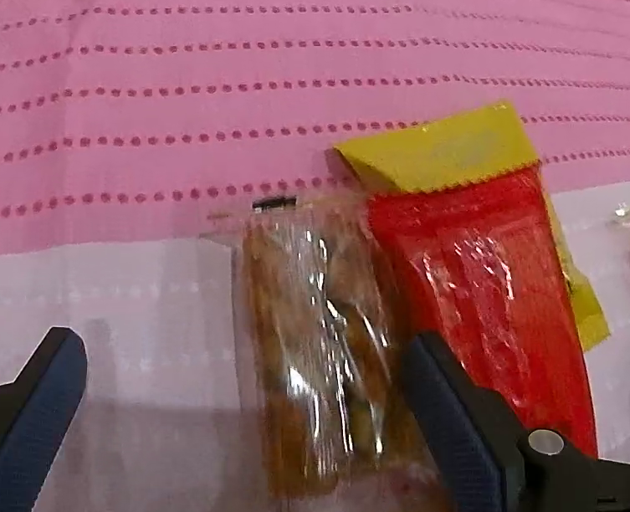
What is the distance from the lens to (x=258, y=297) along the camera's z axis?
12.4 cm

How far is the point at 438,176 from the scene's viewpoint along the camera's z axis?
0.154 meters

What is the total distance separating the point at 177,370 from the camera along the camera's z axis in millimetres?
131

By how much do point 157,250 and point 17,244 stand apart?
0.138 ft

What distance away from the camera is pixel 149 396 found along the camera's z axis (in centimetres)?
12.6

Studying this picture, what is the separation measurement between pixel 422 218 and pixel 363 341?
34mm

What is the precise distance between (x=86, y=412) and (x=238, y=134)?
0.322 feet

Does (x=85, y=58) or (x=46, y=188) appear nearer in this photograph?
(x=46, y=188)

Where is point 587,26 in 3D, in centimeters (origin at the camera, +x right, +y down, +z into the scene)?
(16.2, -12.4, 24.4)

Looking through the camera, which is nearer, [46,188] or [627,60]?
[46,188]

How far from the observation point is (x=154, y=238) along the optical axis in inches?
5.61

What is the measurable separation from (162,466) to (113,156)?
3.66 inches

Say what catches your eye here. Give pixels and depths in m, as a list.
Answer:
- red packet (492,301): 0.129 m
- yellow packet (442,151): 0.160 m

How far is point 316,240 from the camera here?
0.130 meters

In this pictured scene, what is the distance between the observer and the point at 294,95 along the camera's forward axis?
17.3 cm

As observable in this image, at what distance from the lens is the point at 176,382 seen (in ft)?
0.425

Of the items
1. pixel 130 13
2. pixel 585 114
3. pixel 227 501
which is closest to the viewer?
pixel 227 501

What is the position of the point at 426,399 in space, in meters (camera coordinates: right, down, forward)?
(0.024, 0.030, 0.103)
